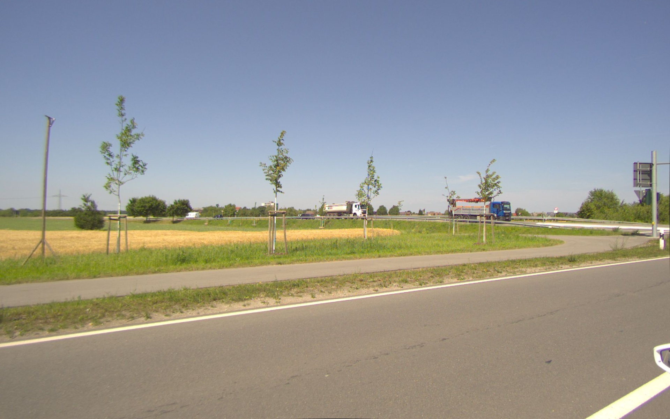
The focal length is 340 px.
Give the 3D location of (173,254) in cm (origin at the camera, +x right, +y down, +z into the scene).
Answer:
(-541, 135, 1130)

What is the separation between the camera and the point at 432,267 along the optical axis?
9078 mm

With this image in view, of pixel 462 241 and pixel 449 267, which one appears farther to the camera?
pixel 462 241

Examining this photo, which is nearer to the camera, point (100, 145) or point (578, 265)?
point (578, 265)

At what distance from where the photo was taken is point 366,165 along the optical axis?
2439 cm

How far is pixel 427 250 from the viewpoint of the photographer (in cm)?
1517

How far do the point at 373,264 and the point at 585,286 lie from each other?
17.7ft

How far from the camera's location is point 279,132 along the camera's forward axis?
14032mm

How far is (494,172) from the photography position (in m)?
19.7

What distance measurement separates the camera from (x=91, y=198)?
207 feet

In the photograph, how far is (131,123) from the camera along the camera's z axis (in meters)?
14.5

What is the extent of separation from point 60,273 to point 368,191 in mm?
18936

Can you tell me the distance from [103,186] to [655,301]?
18.3 metres

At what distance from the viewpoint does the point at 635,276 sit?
8.16 meters

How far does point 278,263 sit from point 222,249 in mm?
2721

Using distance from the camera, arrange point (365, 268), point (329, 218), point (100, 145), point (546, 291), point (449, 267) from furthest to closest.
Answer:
point (329, 218), point (100, 145), point (365, 268), point (449, 267), point (546, 291)

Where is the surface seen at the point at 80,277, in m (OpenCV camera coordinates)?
(-6.48, 1.59, 8.65)

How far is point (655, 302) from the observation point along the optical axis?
19.4ft

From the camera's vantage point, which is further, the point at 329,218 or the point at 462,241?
the point at 329,218

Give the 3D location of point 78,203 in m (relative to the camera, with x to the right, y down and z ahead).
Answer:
(-46.84, -1.46, 62.07)

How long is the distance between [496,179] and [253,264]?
15185 millimetres

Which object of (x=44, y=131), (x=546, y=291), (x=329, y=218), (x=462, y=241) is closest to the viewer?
(x=546, y=291)

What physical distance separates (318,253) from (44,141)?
31.2ft
